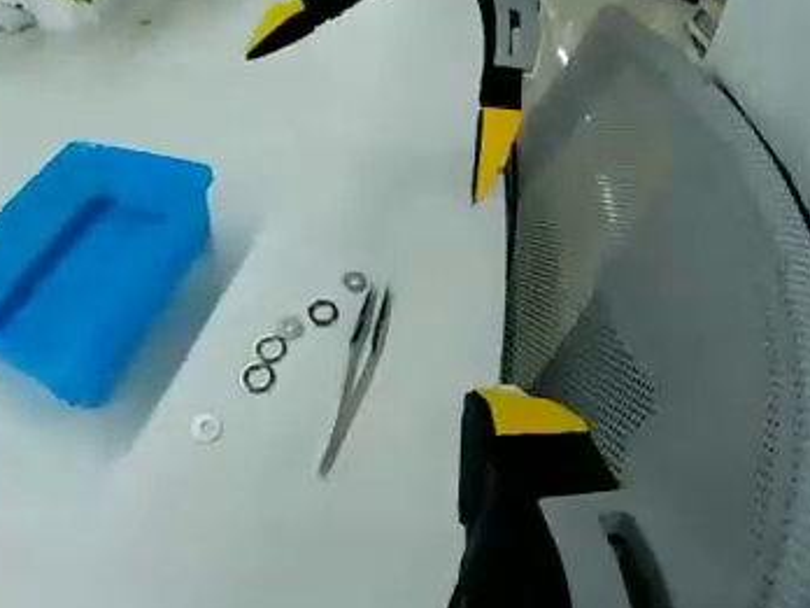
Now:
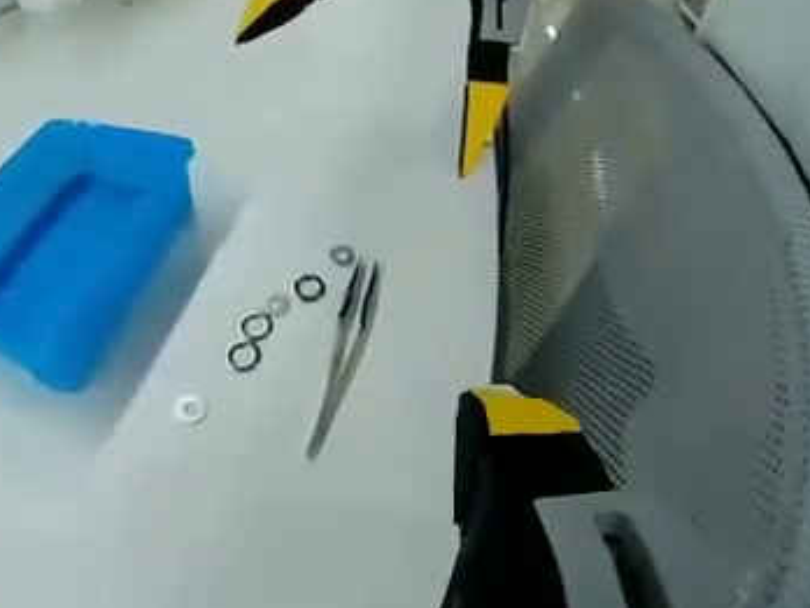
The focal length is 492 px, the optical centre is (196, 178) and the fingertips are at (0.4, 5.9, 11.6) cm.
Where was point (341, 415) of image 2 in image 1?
[351, 435]
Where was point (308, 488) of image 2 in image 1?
[318, 505]
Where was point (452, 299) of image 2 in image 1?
[460, 324]
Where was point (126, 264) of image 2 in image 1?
[146, 287]
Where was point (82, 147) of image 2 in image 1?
[102, 170]
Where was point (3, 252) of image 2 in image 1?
[23, 271]
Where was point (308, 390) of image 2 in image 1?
[320, 411]
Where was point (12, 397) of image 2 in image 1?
[30, 411]
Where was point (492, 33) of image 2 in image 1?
[505, 59]
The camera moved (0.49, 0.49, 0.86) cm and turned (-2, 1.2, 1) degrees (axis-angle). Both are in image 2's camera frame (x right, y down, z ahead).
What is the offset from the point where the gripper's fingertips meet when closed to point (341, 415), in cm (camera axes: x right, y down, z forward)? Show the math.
In image 1: (351, 435)
Lens distortion: too large to triangulate
Estimated depth: about 21.0 cm
Right of the camera: about 7.0 cm
Down from the camera: about 11.4 cm
Offset = (right, down, depth) - fingertips = (7.0, 11.4, 21.0) - (0.4, 5.9, 11.6) = (6.6, 5.5, 9.4) cm
If I closed now, would that point be between the fingertips? no
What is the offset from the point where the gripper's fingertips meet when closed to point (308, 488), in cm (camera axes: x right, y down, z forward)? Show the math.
In image 1: (318, 505)
Lens distortion: too large to triangulate
Estimated depth: about 18.6 cm
Right of the camera: about 5.0 cm
Down from the camera: about 14.0 cm
Offset = (right, down, depth) - fingertips = (5.0, 14.0, 18.6) - (0.4, 5.9, 11.6) = (4.6, 8.1, 7.0) cm
If I closed now, would that point be between the fingertips? no
